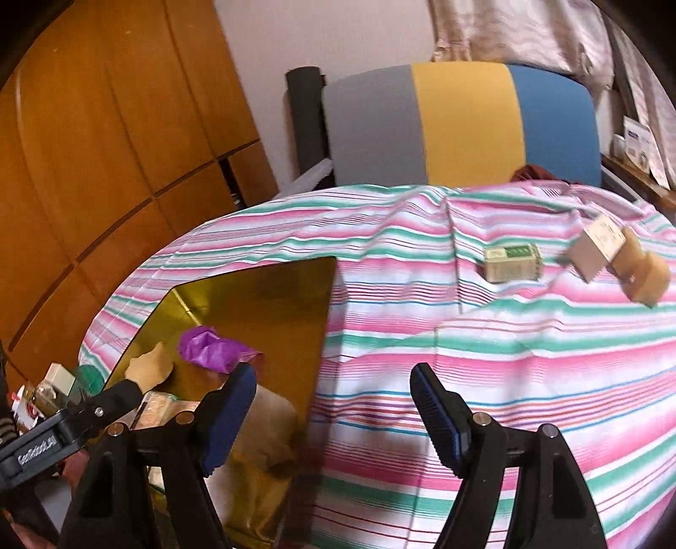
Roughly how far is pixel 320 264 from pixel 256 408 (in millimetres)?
171

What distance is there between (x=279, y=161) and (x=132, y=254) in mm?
978

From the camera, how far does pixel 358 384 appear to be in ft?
0.69

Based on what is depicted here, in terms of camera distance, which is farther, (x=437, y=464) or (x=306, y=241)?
(x=306, y=241)

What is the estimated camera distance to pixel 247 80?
99.1 cm

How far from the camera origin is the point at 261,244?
0.48 metres

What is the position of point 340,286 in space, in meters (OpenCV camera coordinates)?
(0.009, -0.009, 0.267)

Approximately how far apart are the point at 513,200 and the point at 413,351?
1.145 feet

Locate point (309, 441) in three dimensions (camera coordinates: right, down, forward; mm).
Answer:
(-14, 90, 140)

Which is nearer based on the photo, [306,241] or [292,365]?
[292,365]

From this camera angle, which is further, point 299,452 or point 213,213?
point 213,213

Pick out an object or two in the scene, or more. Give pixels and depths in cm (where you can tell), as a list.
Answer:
- tan sponge [641, 274]
- beige box [595, 246]
- green box [511, 263]: 23.2 cm

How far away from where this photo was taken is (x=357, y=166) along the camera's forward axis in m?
0.92

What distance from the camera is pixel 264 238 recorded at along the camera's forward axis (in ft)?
1.63

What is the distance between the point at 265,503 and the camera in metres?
0.15

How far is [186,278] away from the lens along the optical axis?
476 mm

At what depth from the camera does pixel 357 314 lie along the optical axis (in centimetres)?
27.8

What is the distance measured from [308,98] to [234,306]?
1.04 m
